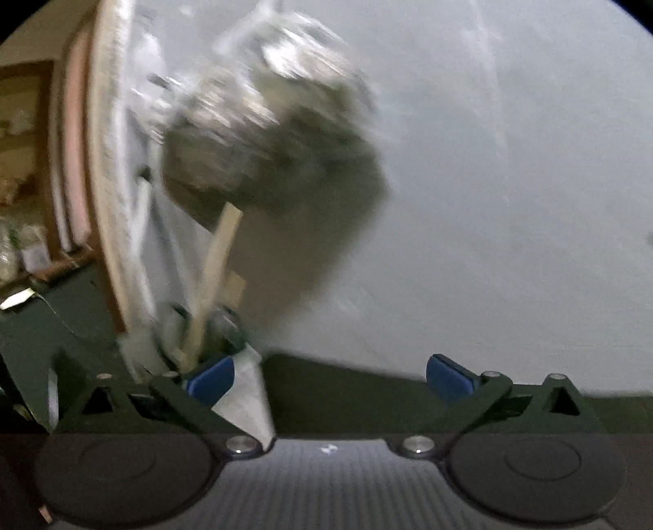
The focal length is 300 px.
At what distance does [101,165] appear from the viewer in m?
0.47

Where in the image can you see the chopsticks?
[214,265]

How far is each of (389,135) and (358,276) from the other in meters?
0.19

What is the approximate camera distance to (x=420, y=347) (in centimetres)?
40.4

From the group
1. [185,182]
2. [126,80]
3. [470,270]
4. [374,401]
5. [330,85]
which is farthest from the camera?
[126,80]

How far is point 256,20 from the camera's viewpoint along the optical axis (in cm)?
27.2

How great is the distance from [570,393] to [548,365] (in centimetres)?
34.8

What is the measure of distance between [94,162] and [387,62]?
0.58m

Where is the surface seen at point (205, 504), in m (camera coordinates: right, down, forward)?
(-0.020, 0.037, 0.034)

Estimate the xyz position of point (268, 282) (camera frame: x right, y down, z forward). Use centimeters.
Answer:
(-10.3, 1.6, 50.5)

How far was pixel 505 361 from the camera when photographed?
13.65 inches

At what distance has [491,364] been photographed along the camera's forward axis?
1.174 feet

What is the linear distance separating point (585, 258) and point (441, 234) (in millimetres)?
188

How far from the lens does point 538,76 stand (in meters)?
0.23

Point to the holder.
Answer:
(245, 391)

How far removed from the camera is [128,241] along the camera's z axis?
54.2 cm

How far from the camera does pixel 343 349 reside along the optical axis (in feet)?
1.54

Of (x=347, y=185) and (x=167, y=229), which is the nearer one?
(x=347, y=185)

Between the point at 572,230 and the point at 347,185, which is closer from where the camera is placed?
the point at 572,230
